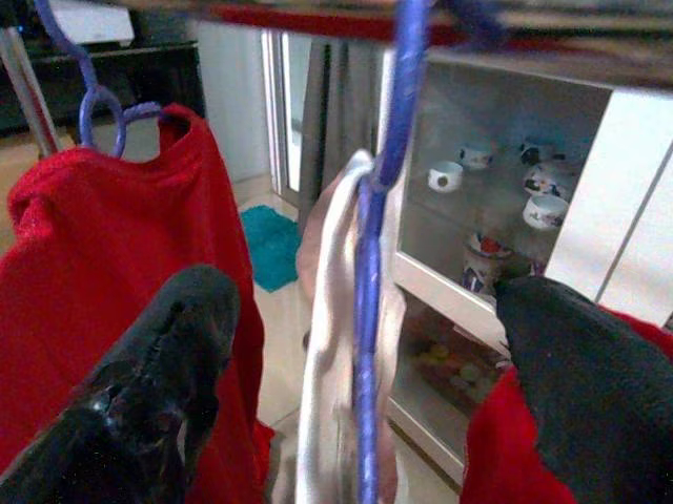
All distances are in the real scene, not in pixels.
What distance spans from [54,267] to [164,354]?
17.0 centimetres

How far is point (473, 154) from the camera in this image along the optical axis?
2.211 ft

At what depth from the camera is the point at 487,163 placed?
67.5 centimetres

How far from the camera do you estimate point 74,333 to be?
0.213 m

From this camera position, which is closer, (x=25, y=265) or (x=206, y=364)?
(x=206, y=364)

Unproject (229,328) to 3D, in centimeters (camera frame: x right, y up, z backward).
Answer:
(-2.3, -1.7, -9.0)

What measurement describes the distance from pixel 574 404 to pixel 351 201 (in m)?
0.071

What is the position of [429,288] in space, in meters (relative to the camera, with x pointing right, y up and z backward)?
(0.140, -0.062, -0.635)

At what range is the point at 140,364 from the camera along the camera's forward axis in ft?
0.209

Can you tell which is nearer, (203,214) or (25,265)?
(25,265)

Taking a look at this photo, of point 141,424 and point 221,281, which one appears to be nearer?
point 141,424

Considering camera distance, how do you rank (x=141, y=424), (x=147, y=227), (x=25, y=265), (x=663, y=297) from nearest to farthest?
(x=141, y=424) → (x=25, y=265) → (x=147, y=227) → (x=663, y=297)

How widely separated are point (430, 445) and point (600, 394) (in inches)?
34.10

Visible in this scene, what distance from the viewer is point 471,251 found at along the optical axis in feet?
2.244

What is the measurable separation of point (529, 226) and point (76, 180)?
0.543 m

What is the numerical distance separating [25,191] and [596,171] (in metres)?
0.422

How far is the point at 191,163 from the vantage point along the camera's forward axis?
28.2 centimetres

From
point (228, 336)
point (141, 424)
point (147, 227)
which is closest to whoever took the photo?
point (141, 424)

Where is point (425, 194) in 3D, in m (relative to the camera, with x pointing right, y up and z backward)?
(0.137, 0.080, -0.654)

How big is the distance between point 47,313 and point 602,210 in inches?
16.97

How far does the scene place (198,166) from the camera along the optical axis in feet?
0.930

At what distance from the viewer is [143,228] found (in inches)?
9.97

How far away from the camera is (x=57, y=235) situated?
19.9 centimetres
